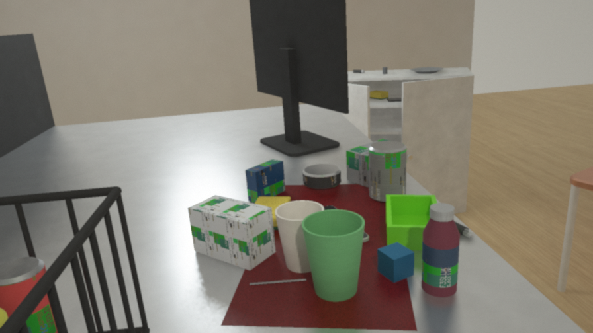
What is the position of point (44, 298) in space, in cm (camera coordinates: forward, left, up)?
(47.7, 26.6, -14.0)

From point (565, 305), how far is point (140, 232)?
154.3cm

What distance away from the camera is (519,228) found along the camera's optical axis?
86.85 inches

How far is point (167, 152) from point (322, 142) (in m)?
0.464

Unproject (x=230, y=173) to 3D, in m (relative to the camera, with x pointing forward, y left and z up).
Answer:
(1.133, 0.165, -0.017)

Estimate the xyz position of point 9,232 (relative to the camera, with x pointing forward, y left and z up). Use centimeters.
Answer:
(88.2, 56.1, -12.9)

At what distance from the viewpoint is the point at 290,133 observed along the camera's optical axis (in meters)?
1.312

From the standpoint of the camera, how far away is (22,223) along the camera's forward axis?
0.499 meters

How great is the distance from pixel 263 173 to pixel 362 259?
31.6cm

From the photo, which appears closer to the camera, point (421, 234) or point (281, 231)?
point (281, 231)

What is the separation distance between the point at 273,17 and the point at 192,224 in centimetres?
78.8

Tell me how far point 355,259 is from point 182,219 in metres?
0.424

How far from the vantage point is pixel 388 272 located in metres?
0.641

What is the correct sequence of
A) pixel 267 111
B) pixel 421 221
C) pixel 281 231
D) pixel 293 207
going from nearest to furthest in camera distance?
pixel 281 231
pixel 293 207
pixel 421 221
pixel 267 111

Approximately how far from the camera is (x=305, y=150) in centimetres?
124.8

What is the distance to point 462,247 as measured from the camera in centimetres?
71.5

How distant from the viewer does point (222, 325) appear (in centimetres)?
57.0

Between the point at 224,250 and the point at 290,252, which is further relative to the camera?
the point at 224,250

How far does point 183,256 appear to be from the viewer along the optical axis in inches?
29.41

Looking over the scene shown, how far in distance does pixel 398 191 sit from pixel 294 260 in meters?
0.311

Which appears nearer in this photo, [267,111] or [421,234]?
[421,234]

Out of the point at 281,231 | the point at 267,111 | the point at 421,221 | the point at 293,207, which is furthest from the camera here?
the point at 267,111

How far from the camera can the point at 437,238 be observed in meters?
0.573
